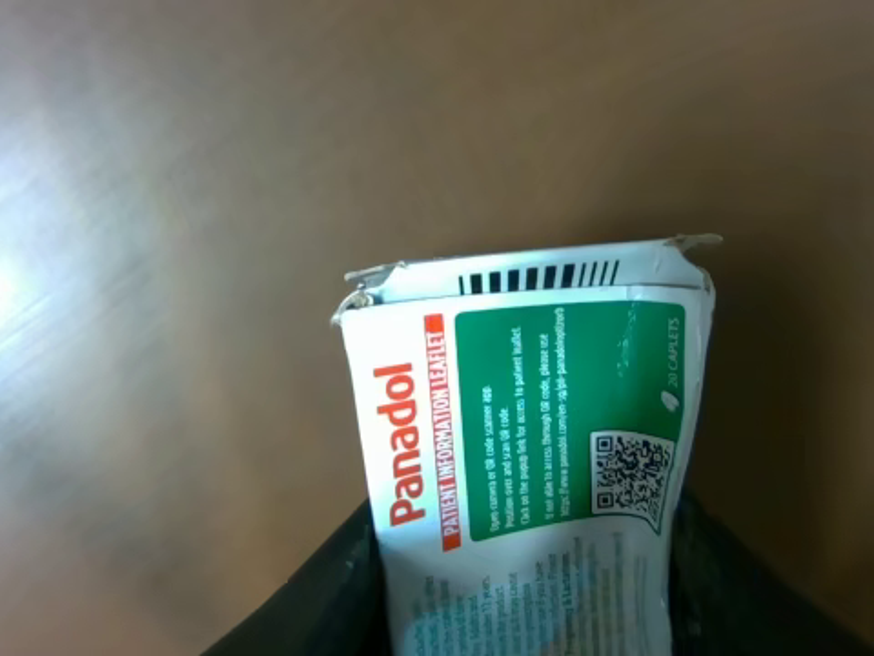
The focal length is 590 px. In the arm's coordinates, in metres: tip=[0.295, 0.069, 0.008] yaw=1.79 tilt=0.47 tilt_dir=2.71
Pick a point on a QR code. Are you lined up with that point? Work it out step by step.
QR code: at (632, 458)
Where the gripper would land: (514, 542)
Error right in the picture: about 0.012 m
Error up in the picture: about 0.018 m
Picture right, in the arm's axes = (cos(yaw), sin(yaw)) = (cos(1.79), sin(1.79)) = (-0.217, 0.976)
Picture up, in the arm's axes = (-sin(yaw), cos(yaw)) = (-0.976, -0.217)
Move = error right * picture right + error up * picture up = 0.012 * (-0.217, 0.976) + 0.018 * (-0.976, -0.217) = (-0.020, 0.008) m
Target = tip + move = (0.295, 0.069) + (-0.020, 0.008) = (0.275, 0.077) m
Length of the move = sqrt((-0.020)^2 + 0.008^2) = 0.022 m
Lined up (within 0.02 m)? 0.022 >= 0.02, so no
